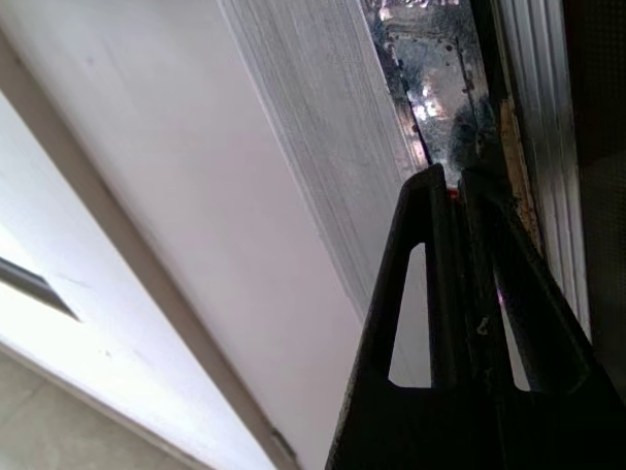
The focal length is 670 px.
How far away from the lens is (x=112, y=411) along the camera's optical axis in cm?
195.1

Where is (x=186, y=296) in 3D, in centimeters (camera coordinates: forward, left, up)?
(99.0, 17.4, -8.6)

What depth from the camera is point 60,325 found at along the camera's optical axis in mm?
1605

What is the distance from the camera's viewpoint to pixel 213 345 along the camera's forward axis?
108.2cm

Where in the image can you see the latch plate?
[421, 42]

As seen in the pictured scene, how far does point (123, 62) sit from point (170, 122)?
0.217 feet

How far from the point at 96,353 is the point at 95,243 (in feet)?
2.203

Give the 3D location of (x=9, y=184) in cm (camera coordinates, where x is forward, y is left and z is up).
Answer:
(98.4, 40.9, 7.0)

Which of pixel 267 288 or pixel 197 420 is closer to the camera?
pixel 267 288

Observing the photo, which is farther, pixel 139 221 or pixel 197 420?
pixel 197 420

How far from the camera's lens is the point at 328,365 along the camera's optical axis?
2.807 feet

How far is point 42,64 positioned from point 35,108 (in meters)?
0.087

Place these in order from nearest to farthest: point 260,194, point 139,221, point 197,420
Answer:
point 260,194
point 139,221
point 197,420

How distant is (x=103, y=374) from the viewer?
166.7 cm

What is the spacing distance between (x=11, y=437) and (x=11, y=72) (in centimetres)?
166.3

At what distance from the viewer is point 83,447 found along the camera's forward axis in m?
2.005

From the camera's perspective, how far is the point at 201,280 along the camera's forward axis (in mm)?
909

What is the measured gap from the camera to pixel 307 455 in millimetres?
1236
